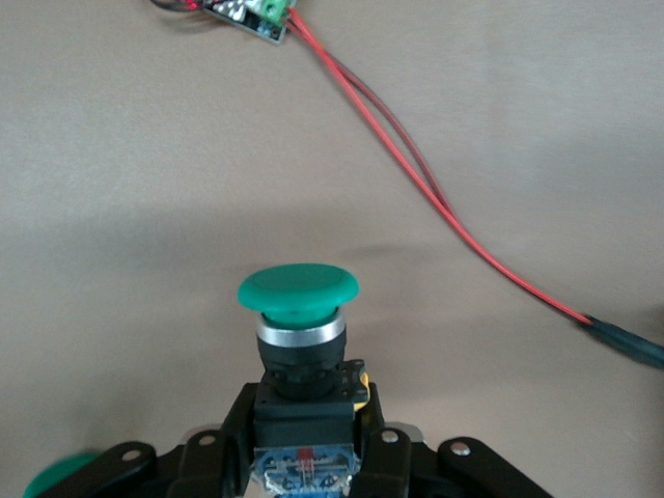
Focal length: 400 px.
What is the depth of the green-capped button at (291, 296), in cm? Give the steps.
Actual size ≈ 3.9 cm
Opposite edges: (238, 296), (354, 296)
Size in pixels = 354 - 238 = 116 px
Depth = focal length * actual size / size in pixels = 400 * 3.9 / 116 = 13.4 cm
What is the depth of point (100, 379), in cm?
20.6
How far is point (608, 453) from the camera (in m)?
0.21
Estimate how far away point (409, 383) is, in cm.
20.1
